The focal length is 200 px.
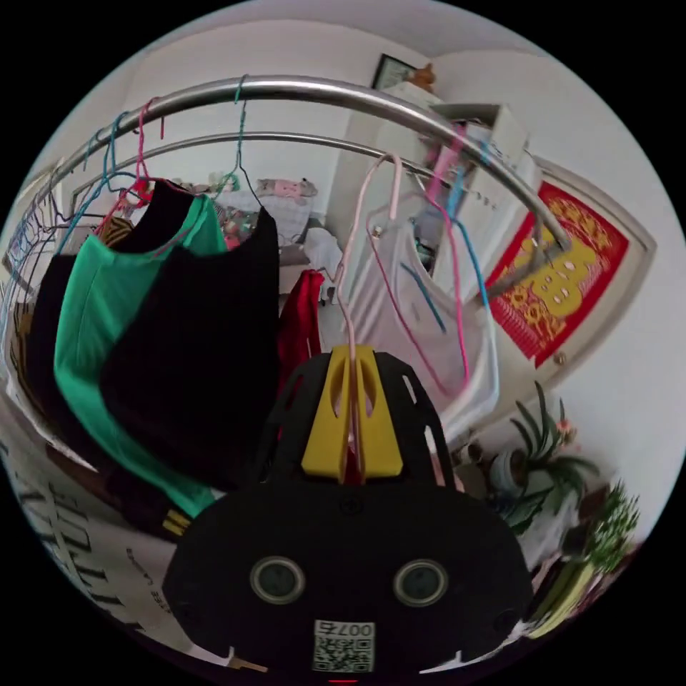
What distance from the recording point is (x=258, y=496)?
0.149ft

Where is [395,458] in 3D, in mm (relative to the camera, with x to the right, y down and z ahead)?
(17, 36, 61)

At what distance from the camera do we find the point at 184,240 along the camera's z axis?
0.953ft

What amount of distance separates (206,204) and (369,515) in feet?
1.795

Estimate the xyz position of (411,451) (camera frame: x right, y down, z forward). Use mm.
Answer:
(23, 35, 62)

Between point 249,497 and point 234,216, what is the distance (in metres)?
2.361

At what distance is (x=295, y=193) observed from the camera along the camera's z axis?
1565 mm

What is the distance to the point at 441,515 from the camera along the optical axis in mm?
39

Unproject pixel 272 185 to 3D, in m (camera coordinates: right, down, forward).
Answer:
(-0.690, -1.577, 1.466)

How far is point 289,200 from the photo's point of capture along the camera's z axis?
1593mm

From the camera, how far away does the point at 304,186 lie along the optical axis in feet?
5.093

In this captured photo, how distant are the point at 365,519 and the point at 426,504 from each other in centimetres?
1.7

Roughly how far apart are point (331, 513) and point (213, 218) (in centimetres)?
56.4

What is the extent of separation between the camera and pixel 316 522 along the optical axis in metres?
0.040

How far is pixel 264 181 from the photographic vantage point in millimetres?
1440

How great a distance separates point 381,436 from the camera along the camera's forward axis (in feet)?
0.223

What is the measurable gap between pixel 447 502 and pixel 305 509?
3.9 cm

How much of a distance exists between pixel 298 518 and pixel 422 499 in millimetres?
34
